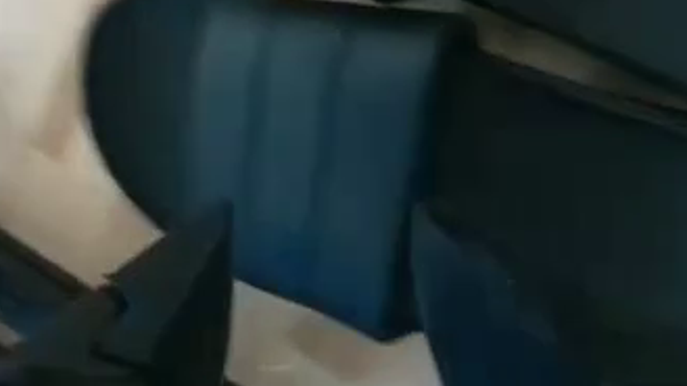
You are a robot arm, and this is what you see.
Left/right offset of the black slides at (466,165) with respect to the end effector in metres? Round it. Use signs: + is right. 0.05
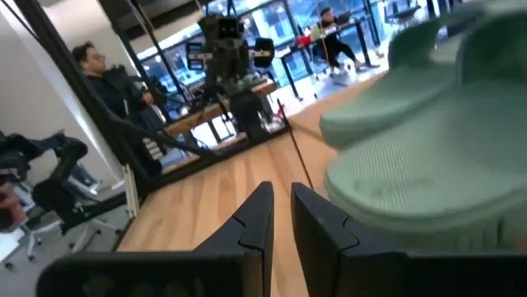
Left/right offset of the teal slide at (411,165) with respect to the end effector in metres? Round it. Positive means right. 0.06
